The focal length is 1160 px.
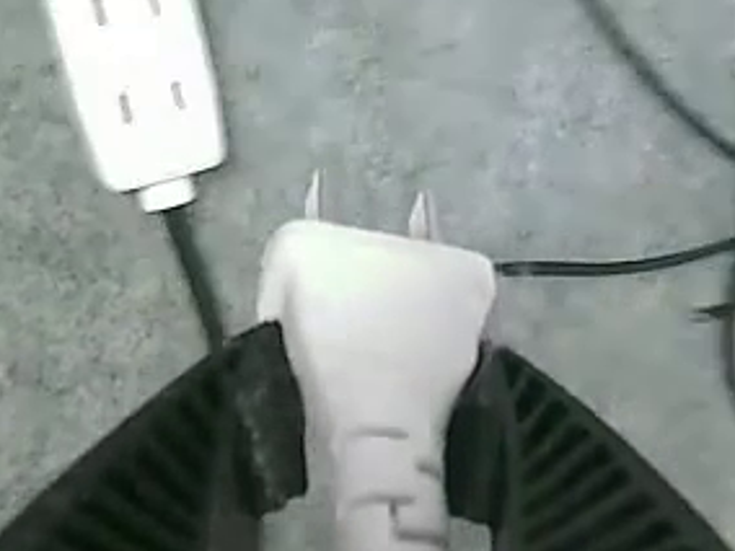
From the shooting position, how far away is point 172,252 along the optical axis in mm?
287

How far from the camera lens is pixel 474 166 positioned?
31.2 centimetres

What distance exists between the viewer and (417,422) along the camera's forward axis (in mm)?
125

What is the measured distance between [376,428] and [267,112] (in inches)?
6.93

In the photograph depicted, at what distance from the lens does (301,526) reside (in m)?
0.313

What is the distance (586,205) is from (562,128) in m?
0.024

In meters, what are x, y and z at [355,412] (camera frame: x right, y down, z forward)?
(-0.001, 0.014, 0.124)

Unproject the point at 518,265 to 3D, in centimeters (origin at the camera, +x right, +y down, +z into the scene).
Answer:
(4.2, -0.3, 32.2)

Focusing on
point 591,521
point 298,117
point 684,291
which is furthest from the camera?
point 684,291

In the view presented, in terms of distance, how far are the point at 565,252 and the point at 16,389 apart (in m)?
0.148

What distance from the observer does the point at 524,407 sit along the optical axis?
0.122 metres

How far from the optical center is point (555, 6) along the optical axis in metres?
0.312

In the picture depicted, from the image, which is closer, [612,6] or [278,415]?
[278,415]

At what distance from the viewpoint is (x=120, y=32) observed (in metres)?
0.256

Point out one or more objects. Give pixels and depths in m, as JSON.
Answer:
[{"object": "white outlet block", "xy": [133, 78], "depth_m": 0.258}, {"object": "white two-prong plug", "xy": [373, 347], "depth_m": 0.128}]

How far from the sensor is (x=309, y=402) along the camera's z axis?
0.126 m

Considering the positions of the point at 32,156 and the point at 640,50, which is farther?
the point at 640,50

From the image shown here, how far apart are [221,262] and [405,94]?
0.210 feet
